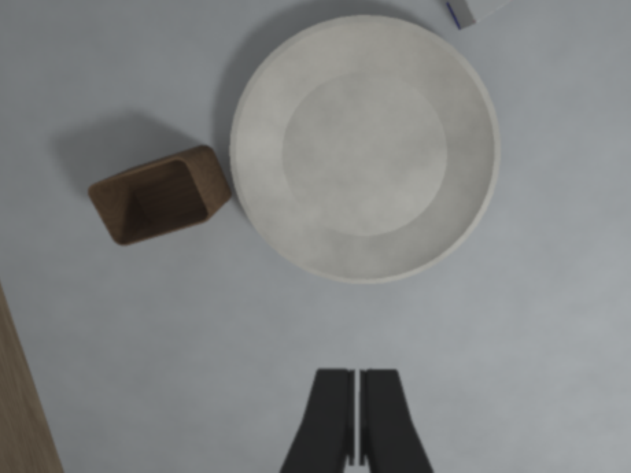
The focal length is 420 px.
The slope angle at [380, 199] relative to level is 0°.
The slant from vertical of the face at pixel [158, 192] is 90°.
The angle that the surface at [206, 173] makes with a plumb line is 0°.
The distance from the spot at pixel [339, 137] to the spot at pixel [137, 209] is 6.9 inches.
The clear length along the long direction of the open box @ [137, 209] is 2.9 inches.
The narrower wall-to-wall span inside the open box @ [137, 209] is 1.8 inches.
